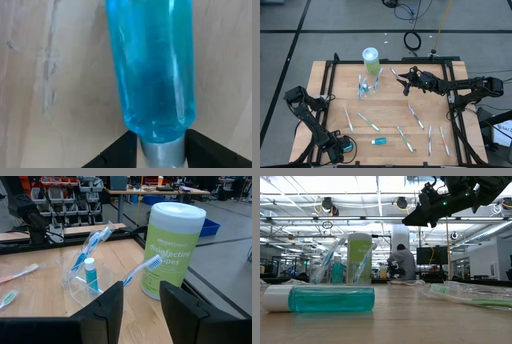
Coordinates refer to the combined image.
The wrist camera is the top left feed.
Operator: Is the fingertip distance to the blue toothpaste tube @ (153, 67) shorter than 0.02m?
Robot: no
